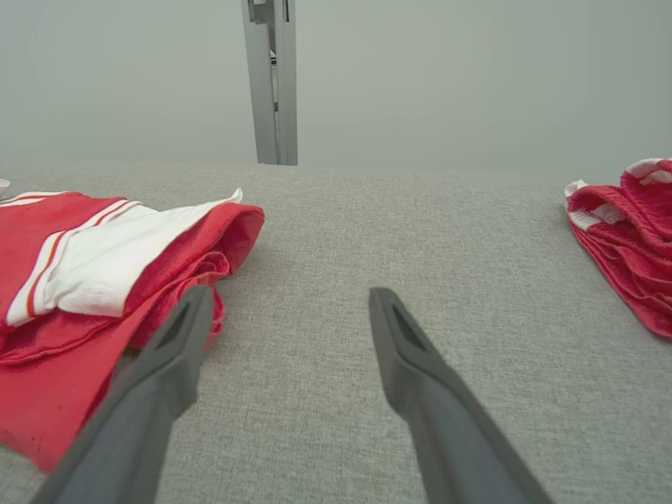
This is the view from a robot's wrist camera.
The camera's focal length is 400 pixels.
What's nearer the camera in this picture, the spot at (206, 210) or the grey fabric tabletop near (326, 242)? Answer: The spot at (206, 210)
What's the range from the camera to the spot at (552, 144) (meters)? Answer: 0.681 m
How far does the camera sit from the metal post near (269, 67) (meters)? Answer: 0.636 m
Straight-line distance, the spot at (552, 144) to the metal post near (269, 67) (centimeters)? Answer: 46.7 cm
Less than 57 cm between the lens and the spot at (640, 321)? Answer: Yes
